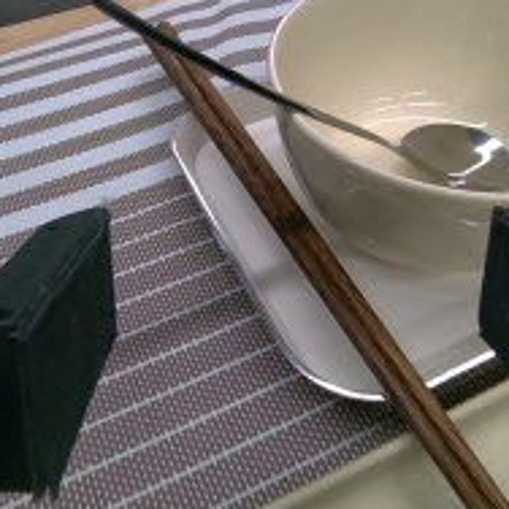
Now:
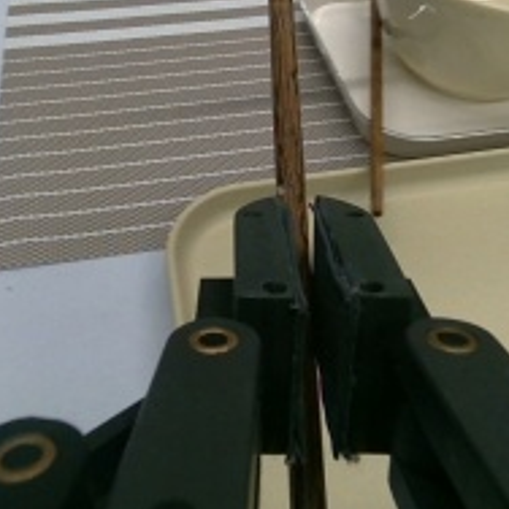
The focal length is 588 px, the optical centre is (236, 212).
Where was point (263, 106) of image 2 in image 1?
[150, 353]
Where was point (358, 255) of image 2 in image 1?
on the gripper
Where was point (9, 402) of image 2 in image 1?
out of view
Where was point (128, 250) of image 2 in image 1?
out of view
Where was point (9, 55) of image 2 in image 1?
out of view
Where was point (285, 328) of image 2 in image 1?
on the gripper
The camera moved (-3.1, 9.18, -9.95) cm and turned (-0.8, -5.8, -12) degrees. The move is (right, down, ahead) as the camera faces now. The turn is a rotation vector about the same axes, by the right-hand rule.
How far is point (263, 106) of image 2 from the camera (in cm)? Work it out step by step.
Match in image 1: (150, 353)
Lens distortion: small
Without the rotation = (150, 353) rotated by (0.8, 5.8, 12) degrees = (184, 328)
Disparity in y = 328 - 106 = 222 px
Pixels from centre = 328 - 212 = 116 px
Depth = (focal length * move down - pixels from centre * move ahead) / disparity = (588 * 9.18 - 116 * (-9.95)) / 222 = (5397.84 - (-1154.2)) / 222 = 6552.04 / 222 = 29.5 cm
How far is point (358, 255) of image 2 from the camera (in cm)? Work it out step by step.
Match in image 1: it moves with the camera, so can't triangulate
Estimated depth ~ 8.4 cm
